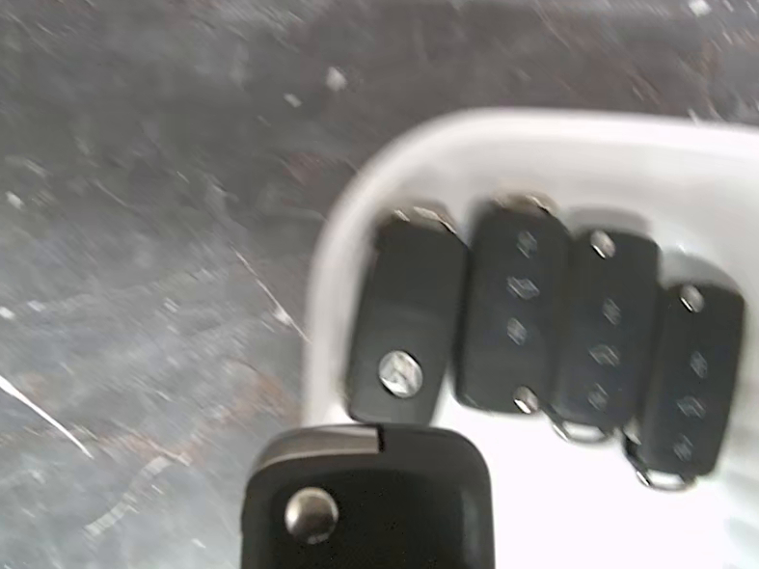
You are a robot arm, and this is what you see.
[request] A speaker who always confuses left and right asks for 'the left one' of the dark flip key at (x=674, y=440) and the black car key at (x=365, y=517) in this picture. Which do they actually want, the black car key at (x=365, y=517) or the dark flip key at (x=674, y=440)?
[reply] the dark flip key
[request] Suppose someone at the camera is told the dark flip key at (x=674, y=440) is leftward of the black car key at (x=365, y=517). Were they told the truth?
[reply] no
